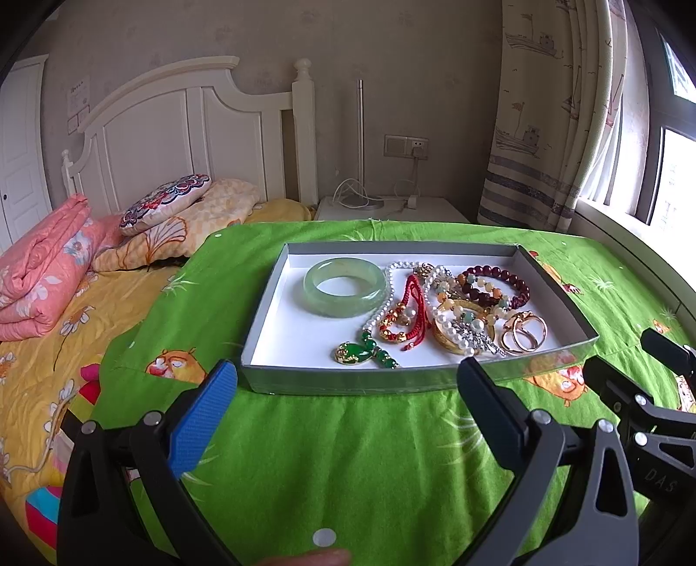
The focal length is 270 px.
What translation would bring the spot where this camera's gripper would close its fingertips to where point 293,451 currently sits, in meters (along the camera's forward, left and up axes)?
(0.007, 0.032, -0.065)

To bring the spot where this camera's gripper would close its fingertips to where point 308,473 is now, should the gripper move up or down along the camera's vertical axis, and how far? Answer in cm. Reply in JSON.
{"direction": "down", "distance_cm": 7.3}

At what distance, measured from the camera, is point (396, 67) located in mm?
733

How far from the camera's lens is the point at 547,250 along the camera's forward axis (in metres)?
0.353

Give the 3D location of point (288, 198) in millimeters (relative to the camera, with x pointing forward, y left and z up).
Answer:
(1018, 233, 354)

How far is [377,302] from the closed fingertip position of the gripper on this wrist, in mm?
110

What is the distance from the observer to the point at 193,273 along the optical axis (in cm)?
30.1

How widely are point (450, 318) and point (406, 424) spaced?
10.1 cm

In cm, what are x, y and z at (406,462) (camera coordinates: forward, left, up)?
(13.1, -3.5, -10.3)

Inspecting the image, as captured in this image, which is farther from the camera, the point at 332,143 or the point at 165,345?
the point at 332,143

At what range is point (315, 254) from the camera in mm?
294

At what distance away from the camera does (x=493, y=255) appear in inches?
11.79

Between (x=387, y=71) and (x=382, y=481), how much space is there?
1.104 metres

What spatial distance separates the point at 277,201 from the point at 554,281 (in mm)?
933

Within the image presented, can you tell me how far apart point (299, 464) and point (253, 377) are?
0.061 meters

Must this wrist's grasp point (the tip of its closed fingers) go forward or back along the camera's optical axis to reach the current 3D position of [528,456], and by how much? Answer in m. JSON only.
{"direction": "back", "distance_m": 0.080}

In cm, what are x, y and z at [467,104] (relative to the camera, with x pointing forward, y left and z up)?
(79.4, -47.4, 71.3)

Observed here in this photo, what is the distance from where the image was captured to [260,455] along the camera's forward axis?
13.4cm

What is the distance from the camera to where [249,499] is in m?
0.109

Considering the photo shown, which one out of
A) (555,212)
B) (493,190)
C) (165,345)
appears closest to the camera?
(165,345)

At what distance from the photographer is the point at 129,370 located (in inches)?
6.81

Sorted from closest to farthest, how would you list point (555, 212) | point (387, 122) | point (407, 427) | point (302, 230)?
1. point (407, 427)
2. point (302, 230)
3. point (555, 212)
4. point (387, 122)

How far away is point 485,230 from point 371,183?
0.694 meters

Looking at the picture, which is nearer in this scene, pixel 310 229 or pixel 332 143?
pixel 310 229

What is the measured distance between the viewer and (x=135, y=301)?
1.691 ft

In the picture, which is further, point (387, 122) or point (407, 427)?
point (387, 122)

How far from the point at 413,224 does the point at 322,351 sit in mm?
274
